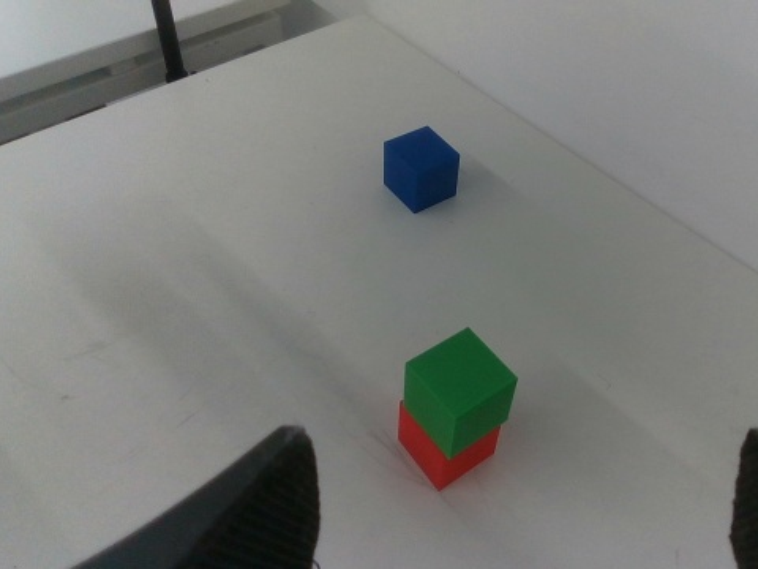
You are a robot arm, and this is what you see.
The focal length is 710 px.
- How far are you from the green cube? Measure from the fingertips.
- 0.308 meters
